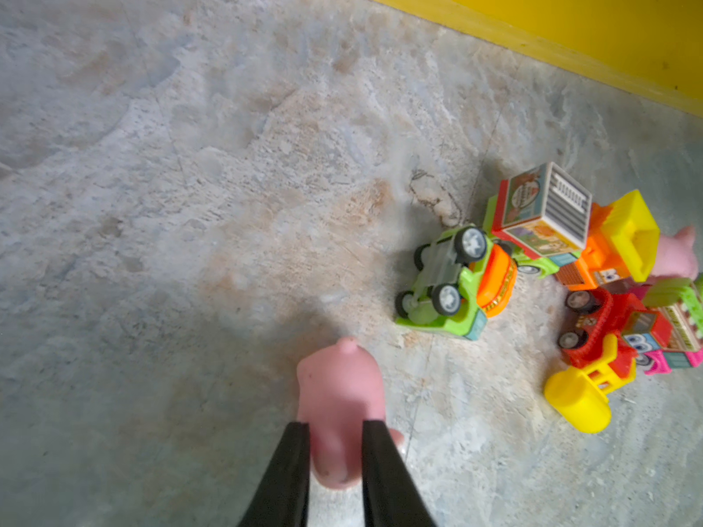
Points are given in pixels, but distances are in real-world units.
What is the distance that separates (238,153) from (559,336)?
0.619ft

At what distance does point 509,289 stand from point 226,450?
0.410ft

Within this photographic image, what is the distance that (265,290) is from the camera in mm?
113

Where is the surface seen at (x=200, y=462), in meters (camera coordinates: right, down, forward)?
(-0.053, 0.065, 0.099)

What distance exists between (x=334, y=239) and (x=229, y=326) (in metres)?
0.053

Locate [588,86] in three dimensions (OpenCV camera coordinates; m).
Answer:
(0.161, -0.114, 0.214)

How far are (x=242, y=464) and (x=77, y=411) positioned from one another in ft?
0.182

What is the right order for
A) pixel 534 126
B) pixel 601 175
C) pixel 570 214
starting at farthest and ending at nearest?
pixel 601 175
pixel 534 126
pixel 570 214

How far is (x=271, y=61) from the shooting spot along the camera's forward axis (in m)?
0.125

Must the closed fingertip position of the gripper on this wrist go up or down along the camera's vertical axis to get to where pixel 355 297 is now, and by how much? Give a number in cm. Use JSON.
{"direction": "up", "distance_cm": 3.8}

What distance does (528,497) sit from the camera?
14.9 cm

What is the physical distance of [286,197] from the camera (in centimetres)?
12.0

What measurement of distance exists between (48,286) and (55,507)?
63mm

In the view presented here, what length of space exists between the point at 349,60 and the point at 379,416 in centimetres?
14.3

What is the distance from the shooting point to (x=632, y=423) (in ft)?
0.615

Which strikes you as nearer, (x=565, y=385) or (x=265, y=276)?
(x=265, y=276)

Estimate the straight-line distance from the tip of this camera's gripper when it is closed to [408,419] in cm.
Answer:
4.8

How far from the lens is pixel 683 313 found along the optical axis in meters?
0.163

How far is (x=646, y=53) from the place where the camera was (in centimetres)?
22.5

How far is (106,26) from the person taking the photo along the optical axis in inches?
3.99

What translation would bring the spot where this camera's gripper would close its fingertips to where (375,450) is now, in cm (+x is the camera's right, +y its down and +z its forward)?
(1.1, -0.6, -1.6)

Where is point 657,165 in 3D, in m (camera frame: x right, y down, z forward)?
(0.228, -0.069, 0.236)

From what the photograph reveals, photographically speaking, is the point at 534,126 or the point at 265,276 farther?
the point at 534,126

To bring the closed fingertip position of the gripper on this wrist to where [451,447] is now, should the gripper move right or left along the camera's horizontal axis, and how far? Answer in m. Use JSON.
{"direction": "right", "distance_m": 0.051}

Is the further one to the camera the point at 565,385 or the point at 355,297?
the point at 565,385

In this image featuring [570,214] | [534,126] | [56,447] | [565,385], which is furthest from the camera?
[534,126]

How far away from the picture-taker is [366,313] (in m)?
0.128
